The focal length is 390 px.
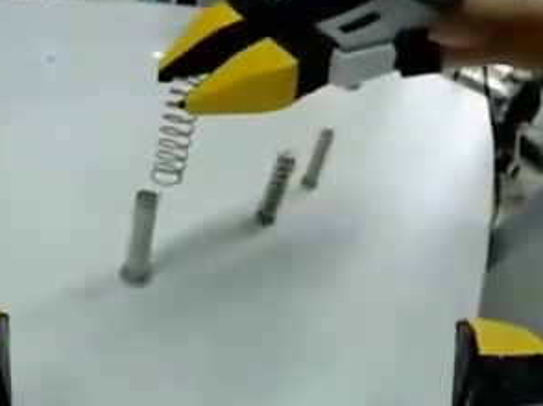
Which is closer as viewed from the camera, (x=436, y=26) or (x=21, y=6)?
(x=436, y=26)

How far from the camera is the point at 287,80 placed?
0.517 ft

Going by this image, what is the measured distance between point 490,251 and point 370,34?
0.370 m

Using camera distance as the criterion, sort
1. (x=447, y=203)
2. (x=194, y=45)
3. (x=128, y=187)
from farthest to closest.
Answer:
(x=447, y=203)
(x=128, y=187)
(x=194, y=45)

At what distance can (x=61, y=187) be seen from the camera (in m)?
0.259

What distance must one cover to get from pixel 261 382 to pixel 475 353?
0.122 meters

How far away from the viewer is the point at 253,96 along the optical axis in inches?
6.24

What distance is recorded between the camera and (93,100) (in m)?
0.397

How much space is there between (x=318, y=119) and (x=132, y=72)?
28.1 centimetres

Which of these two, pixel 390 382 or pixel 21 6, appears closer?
pixel 390 382

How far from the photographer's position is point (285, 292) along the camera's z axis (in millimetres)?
244

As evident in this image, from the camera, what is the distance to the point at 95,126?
35.0 centimetres

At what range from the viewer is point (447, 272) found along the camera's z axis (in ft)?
1.020

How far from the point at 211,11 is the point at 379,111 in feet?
1.957

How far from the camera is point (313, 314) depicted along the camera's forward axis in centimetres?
23.3

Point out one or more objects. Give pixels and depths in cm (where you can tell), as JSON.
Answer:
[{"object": "spring", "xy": [172, 137]}, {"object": "pin", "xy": [139, 238], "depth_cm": 19.5}]

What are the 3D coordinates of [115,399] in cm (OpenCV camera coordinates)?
(-6.6, 9.0, 14.9)

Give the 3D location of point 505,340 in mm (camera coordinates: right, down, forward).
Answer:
(64, 40, 90)
